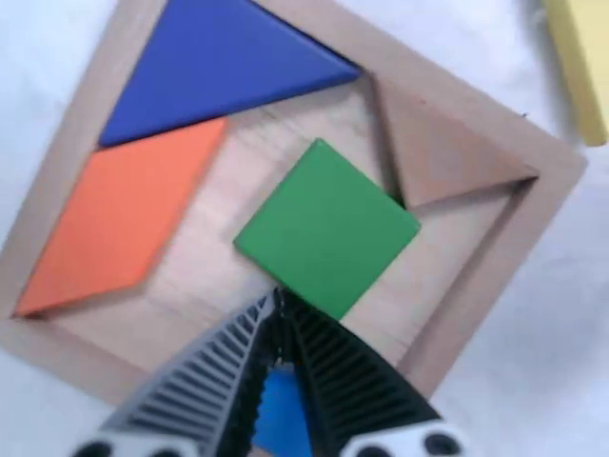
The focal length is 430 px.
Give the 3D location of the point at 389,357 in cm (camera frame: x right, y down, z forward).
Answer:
(2.6, 3.9, 13.2)

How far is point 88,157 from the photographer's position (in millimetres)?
121

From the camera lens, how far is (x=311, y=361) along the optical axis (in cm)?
9.9

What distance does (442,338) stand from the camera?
0.417 feet

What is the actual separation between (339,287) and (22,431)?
4.36 inches

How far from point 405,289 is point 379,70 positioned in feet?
0.207

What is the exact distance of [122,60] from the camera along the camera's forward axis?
0.117m

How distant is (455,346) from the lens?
0.417 feet

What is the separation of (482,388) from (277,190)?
87mm

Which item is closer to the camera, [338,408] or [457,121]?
[338,408]

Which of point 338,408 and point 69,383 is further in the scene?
point 69,383

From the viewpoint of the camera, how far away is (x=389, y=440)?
7.5cm

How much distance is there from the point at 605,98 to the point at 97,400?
0.170 m

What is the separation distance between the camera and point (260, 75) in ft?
0.383

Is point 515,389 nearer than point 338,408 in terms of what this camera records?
No

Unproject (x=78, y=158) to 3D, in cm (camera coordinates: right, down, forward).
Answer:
(-6.4, -2.0, 12.1)

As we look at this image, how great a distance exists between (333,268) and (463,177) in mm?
45

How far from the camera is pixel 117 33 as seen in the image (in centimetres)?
11.7

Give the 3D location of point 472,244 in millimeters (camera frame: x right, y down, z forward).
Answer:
(50, 4, 127)

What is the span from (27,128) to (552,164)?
14.8 cm

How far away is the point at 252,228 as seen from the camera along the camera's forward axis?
122mm
